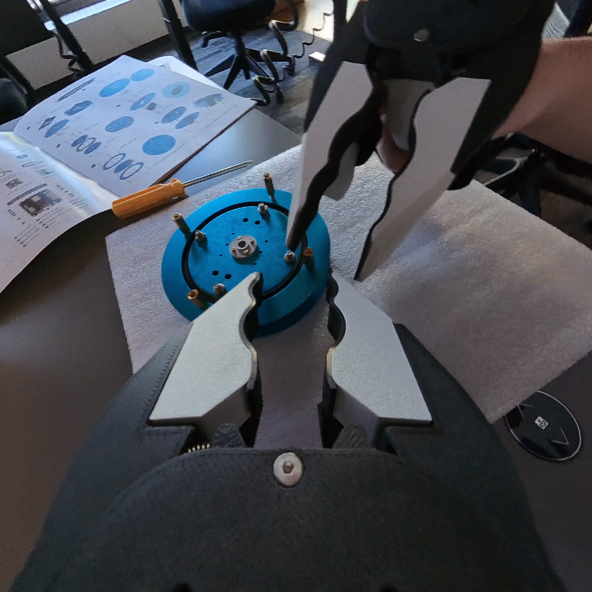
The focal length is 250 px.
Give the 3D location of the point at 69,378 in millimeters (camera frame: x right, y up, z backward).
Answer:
(-159, -58, -175)

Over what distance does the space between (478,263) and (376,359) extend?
0.483 ft

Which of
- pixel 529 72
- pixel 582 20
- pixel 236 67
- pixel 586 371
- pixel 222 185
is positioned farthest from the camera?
pixel 236 67

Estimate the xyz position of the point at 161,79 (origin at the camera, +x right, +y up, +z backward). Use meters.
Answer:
(-0.197, 0.319, -0.365)

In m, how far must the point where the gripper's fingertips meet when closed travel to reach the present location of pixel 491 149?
0.851

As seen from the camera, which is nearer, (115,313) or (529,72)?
(529,72)

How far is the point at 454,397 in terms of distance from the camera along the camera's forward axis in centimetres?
6.8

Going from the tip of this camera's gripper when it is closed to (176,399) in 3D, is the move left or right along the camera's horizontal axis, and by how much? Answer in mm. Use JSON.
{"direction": "left", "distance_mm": 32}

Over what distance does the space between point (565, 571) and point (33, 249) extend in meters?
0.397

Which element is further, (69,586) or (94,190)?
(94,190)

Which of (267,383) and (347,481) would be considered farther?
(267,383)

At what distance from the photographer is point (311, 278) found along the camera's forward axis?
0.519 feet

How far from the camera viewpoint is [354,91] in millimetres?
130

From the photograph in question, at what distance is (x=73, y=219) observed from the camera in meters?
0.232

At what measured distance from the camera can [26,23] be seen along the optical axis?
748 mm

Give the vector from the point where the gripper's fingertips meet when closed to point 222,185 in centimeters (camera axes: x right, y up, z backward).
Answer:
(-7.3, 9.6, -9.5)

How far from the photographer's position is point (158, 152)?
0.292 meters

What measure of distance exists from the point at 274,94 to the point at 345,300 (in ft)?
6.958

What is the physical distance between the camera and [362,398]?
0.068 m

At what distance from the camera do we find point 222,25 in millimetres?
1343

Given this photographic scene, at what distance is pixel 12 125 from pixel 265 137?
41.9 cm

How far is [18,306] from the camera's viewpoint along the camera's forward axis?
0.689ft

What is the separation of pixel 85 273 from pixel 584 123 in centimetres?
38.7

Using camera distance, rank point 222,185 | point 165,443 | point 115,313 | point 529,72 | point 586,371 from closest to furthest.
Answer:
1. point 165,443
2. point 529,72
3. point 586,371
4. point 115,313
5. point 222,185

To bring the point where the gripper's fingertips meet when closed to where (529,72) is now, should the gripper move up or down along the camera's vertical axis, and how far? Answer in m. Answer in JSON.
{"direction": "up", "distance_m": 0.078}

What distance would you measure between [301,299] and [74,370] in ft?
0.559

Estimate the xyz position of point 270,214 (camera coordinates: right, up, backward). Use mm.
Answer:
(-19, 61, -186)
